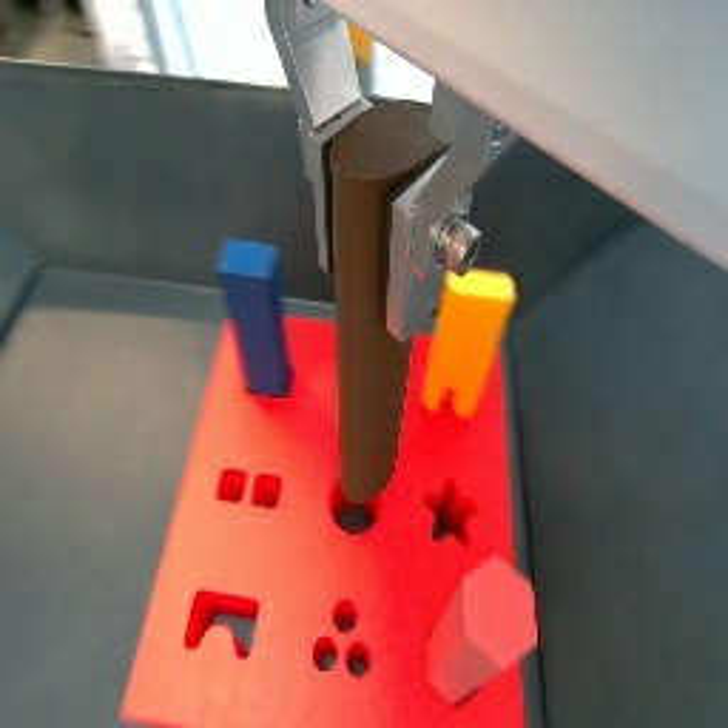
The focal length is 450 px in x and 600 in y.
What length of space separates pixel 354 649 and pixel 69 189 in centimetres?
39.2

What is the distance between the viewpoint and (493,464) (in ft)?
1.061

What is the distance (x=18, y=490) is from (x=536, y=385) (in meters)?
0.439

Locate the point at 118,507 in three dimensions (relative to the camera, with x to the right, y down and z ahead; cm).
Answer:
(-19.0, 8.6, 35.2)

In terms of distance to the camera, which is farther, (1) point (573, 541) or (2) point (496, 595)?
(1) point (573, 541)

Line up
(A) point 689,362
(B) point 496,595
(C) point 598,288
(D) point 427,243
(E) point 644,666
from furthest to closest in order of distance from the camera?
(C) point 598,288, (A) point 689,362, (E) point 644,666, (B) point 496,595, (D) point 427,243

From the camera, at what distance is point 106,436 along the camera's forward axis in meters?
0.379

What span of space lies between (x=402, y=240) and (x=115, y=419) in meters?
0.349

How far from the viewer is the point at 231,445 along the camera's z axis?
325 millimetres

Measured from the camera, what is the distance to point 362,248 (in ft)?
0.450

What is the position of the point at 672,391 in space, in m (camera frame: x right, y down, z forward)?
(0.217, 0.014, 0.301)

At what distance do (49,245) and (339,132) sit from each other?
0.440m

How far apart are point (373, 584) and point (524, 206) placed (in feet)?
0.875

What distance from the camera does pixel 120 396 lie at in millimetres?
397

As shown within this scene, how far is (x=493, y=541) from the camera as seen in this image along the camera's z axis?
0.298m

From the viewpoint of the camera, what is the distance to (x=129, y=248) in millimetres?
439

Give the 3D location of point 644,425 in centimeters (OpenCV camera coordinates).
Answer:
(20.2, 3.2, 30.9)

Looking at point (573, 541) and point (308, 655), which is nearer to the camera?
point (308, 655)

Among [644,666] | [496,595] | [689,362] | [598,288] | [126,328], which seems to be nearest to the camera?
[496,595]

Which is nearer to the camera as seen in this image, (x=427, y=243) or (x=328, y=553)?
(x=427, y=243)

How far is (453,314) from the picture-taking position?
0.275 m

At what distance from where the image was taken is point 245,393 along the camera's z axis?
344 mm

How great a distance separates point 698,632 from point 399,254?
25.5cm
